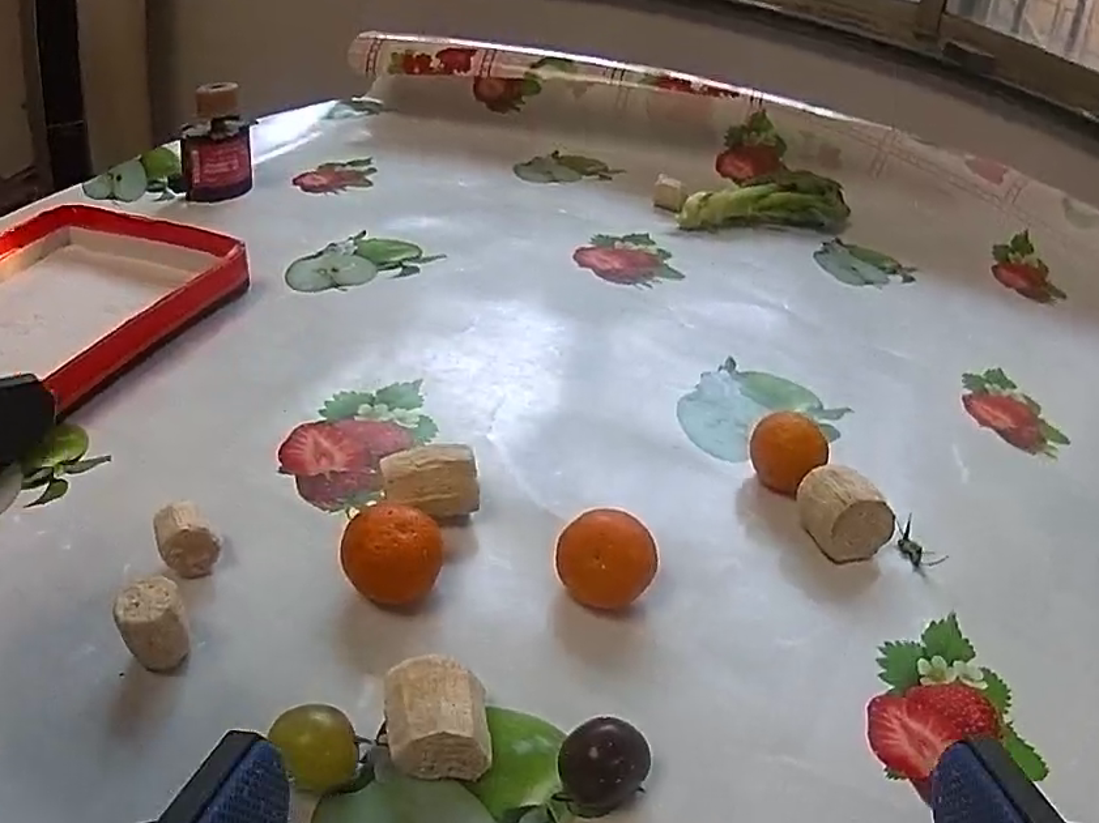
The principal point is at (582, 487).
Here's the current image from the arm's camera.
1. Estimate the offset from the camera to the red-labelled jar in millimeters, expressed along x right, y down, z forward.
[-300, -275, 526]
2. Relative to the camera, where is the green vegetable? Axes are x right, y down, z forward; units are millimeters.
[124, -240, 596]
